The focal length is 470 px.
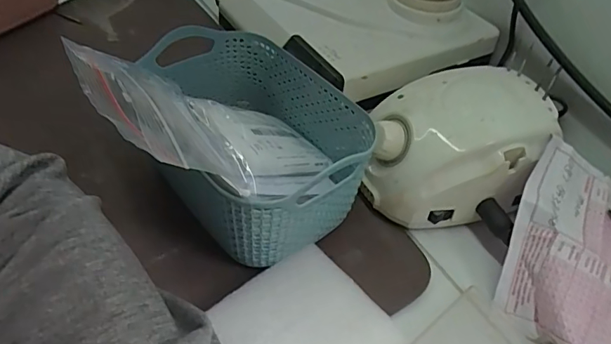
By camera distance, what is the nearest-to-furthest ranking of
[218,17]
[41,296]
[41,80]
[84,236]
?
[41,296], [84,236], [41,80], [218,17]

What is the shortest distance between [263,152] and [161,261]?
4.04 inches

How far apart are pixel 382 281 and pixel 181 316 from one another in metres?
0.14

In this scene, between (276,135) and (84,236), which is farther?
(276,135)

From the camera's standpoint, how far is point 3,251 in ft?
0.73

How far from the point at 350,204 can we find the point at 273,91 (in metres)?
0.12

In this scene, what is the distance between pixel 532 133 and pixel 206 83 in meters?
0.25

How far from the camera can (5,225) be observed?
0.734 feet

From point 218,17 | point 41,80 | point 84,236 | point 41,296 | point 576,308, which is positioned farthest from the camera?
point 218,17

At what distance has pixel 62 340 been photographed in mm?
210

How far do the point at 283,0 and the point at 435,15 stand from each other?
0.482ft

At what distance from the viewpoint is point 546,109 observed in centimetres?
34.4

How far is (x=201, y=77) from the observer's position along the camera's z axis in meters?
0.38

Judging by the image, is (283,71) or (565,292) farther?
(283,71)

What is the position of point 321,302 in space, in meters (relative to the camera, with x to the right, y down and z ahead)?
(0.010, 0.081, 0.291)

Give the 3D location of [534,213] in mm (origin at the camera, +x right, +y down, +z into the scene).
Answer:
(153, 27, 314)

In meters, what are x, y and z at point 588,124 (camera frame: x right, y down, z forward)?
(0.268, -0.045, 0.444)

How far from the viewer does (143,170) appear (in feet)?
1.19

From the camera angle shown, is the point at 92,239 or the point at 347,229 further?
the point at 347,229

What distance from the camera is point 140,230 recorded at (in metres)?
0.34

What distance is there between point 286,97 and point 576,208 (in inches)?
8.92

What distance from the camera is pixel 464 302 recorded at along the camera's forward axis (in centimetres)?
30.8

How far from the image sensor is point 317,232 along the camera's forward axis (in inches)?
12.53
